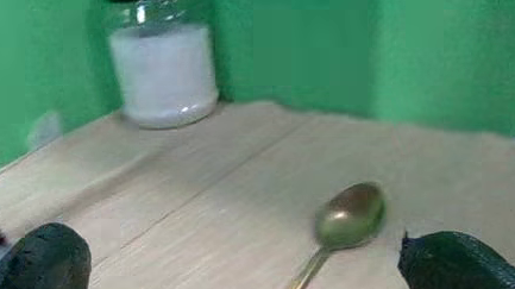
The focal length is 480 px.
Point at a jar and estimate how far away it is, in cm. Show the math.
Location: (158, 27)
Endpoints: (110, 54), (210, 35)
Size in the image = √((210 − 110)² + (54 − 35)²) = 102 px
True size ≈ 10.6 cm
Distance from the camera = focal length × true size / size in the image = 480 × 10.6 / 102 = 49.9 cm
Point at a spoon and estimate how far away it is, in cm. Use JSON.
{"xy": [349, 221], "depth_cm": 30.0}
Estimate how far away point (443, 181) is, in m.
0.367
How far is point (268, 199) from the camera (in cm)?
37.5
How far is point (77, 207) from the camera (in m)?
0.397
